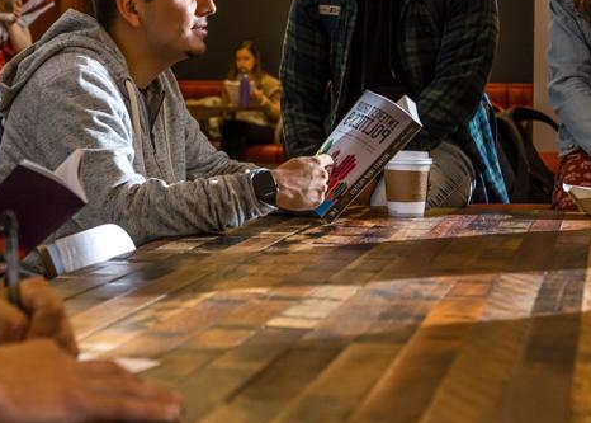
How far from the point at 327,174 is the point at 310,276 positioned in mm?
707

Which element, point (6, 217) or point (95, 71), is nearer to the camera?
point (6, 217)

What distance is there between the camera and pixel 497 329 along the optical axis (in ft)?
5.08

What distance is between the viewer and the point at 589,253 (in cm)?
226

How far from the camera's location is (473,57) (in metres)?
3.49

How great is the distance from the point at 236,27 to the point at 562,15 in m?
9.00

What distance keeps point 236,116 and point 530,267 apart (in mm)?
7693

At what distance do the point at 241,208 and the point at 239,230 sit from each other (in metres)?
0.07

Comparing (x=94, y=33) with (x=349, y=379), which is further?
(x=94, y=33)

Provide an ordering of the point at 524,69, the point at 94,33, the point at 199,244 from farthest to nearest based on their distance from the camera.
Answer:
the point at 524,69 > the point at 94,33 > the point at 199,244

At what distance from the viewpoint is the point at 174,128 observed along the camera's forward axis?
3.00 metres

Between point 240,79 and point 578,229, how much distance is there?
296 inches

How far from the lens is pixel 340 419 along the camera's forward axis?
1.13m

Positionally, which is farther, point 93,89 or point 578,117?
point 578,117

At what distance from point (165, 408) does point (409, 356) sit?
346 millimetres

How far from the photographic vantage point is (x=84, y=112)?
2.51m

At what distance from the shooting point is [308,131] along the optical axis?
3.71 m

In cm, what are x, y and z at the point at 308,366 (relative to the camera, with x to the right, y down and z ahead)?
(1, 15, 133)

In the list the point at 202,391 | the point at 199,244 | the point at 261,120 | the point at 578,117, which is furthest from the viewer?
the point at 261,120

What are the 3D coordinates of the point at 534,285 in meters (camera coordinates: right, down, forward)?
(0.32, 0.10, 1.90)

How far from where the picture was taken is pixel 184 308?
1.66 metres

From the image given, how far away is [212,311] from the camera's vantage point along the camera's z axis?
164cm

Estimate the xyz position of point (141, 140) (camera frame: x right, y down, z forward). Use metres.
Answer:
(-0.31, -0.14, 2.80)
